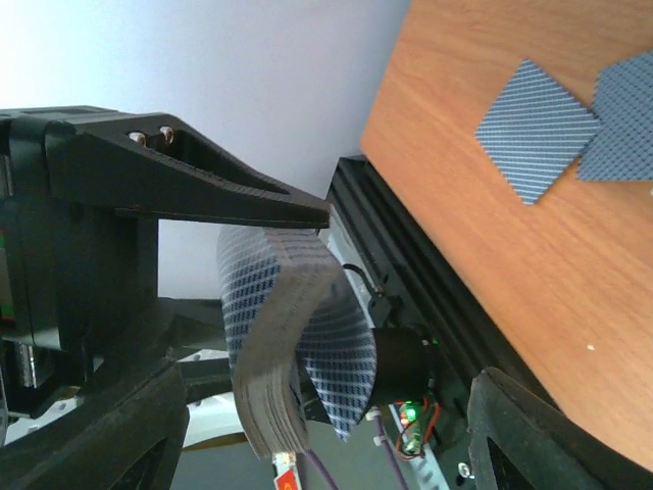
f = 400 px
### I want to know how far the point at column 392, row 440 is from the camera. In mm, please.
381

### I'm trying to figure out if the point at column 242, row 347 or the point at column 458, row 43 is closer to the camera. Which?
point at column 242, row 347

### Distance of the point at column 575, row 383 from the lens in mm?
221

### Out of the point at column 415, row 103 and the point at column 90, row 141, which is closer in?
point at column 90, row 141

